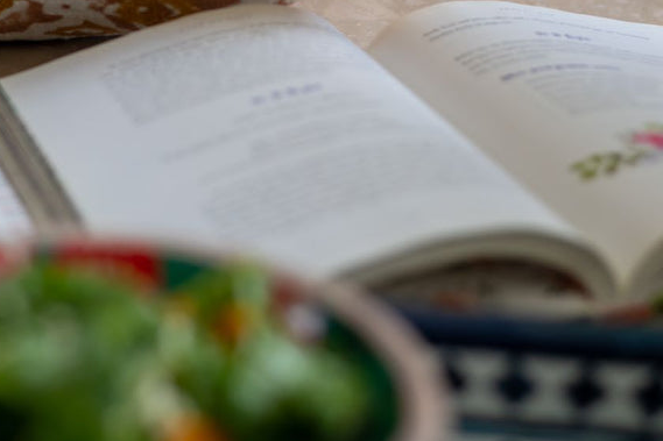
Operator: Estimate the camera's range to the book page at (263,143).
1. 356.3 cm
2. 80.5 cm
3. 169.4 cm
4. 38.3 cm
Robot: 2
